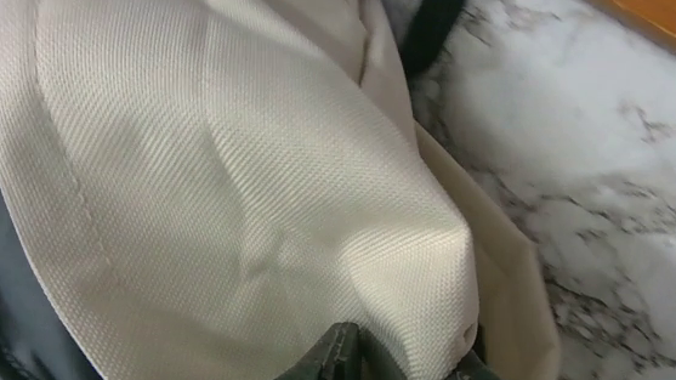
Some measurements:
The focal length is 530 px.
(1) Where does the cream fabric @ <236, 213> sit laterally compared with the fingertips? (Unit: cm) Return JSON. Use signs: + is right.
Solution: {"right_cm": -4.3}
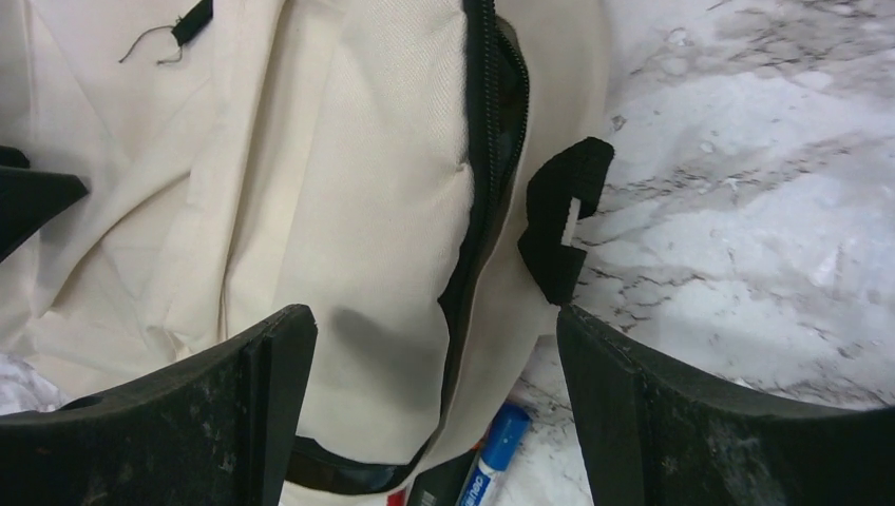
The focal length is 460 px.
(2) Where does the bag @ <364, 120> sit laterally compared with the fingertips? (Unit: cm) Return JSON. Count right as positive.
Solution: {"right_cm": -2.6}
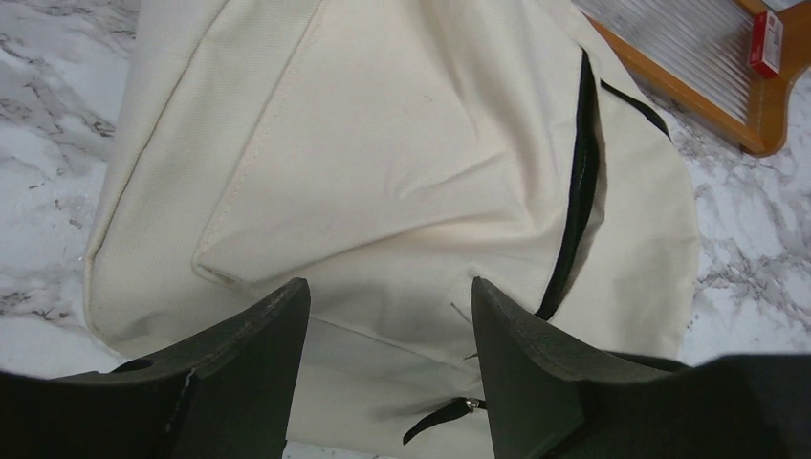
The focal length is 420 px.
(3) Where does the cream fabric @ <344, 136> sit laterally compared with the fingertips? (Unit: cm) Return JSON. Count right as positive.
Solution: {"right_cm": -2.3}
